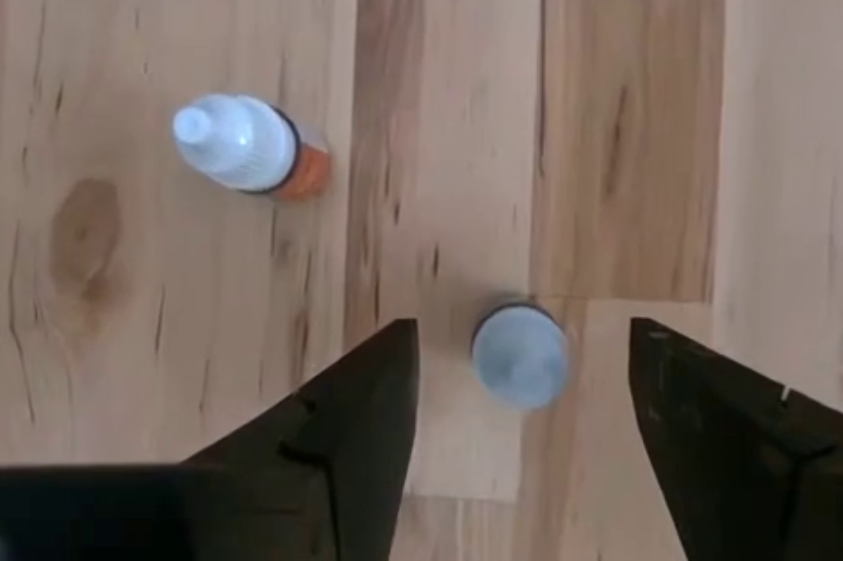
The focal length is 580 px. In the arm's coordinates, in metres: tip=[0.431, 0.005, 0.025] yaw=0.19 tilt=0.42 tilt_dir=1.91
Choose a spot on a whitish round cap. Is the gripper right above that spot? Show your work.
Whitish round cap: at (517, 357)
Where the gripper would land: (531, 340)
Offset right in the picture ≈ -0.002 m
Offset up in the picture ≈ -0.002 m
Picture right, in the arm's axes = (cos(yaw), sin(yaw)) = (cos(0.19), sin(0.19)) = (0.982, 0.189)
Picture up, in the arm's axes = (-sin(yaw), cos(yaw)) = (-0.189, 0.982)
Move = offset right × picture right + offset up × picture up = -0.002 × (0.982, 0.189) + (-0.002) × (-0.189, 0.982) = (-0.002, -0.002) m
Goal = tip + move = (0.431, 0.005) + (-0.002, -0.002) = (0.429, 0.003) m
Length of the move = √((-0.002)² + (-0.002)²) = 0.003 m
Lined up (within 0.02 m)? 0.003 < 0.02, so yes
